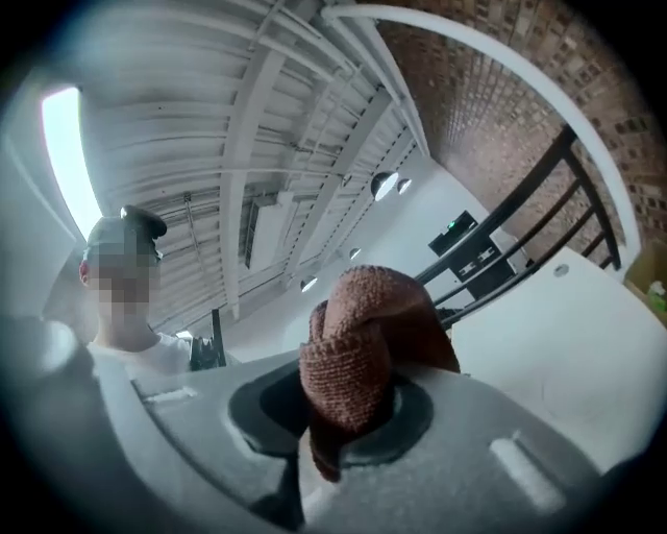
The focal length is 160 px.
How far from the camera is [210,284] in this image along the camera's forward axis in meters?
2.455

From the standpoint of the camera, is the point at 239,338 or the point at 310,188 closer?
the point at 310,188

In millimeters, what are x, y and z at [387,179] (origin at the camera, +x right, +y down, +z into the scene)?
(703, -1209, 1919)

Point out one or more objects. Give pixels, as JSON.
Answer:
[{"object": "cloth", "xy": [361, 335]}]

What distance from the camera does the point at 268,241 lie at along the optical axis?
239.6cm

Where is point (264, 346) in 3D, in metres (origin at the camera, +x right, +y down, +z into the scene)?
(-1.870, 2.045, 3.712)

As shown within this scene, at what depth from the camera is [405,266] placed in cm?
584.1

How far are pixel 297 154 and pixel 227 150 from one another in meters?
0.787

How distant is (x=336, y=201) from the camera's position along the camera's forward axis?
12.143 ft

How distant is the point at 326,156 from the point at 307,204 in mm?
1007

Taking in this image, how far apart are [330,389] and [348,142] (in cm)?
300.6

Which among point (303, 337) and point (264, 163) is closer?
point (264, 163)

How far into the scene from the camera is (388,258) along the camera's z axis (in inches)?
235.97

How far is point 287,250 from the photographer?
12.717 ft

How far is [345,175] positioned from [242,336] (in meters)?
4.317

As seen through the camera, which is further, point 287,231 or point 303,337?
point 303,337

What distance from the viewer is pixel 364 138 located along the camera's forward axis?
203.7 centimetres

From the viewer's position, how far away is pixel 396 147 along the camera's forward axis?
326.9cm
